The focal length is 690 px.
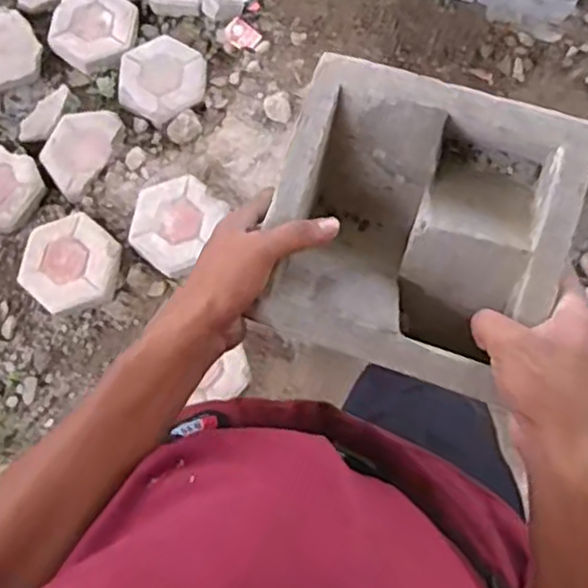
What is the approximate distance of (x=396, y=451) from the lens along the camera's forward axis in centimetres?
53.5

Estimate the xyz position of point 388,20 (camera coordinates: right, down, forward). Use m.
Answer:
(0.222, -0.667, 1.631)

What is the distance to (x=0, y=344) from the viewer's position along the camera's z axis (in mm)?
1428

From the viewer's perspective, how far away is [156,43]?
1552 millimetres

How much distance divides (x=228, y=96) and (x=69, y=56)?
399mm

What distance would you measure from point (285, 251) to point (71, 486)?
0.201 m

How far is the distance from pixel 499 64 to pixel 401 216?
4.193 ft

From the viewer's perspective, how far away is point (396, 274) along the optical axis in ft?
1.674

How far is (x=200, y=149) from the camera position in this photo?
1541 millimetres

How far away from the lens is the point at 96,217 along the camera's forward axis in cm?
149.8

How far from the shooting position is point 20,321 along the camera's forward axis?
1.447 m

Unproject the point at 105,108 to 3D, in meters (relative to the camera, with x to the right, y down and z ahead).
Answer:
(-0.461, -0.453, 1.601)

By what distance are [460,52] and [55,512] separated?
1.497 meters

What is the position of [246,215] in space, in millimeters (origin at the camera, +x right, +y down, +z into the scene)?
(-37, -60, 506)

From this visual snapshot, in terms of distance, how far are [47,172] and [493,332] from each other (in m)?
1.275

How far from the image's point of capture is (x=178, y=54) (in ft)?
5.040

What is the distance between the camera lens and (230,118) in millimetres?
1562

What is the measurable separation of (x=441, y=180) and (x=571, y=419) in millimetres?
187
